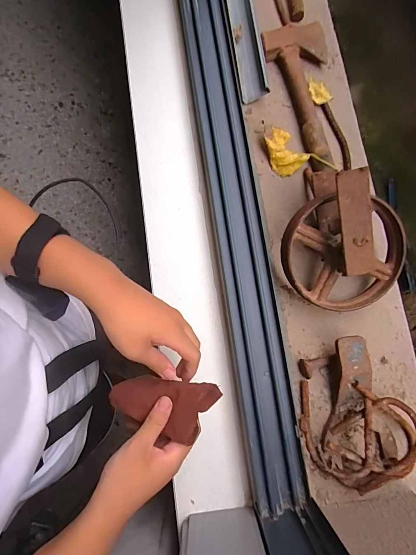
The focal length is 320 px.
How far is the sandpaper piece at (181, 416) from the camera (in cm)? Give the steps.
Opposite edges: (110, 391), (216, 403)
True span across the view ≈ 12.3 cm
Span in pixels = √((216 − 110)² + (403 − 391)²) = 107 px
Distance from the camera = focal length × true span ÷ span in pixels = 320 × 12.3 ÷ 107 = 36.8 cm
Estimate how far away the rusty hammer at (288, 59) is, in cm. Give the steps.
Opposite edges: (291, 23), (315, 154)
True span across the view ≈ 23.8 cm
Span in pixels = √((315 − 291)² + (154 − 23)²) = 133 px
Distance from the camera = focal length × true span ÷ span in pixels = 320 × 23.8 ÷ 133 = 57.3 cm
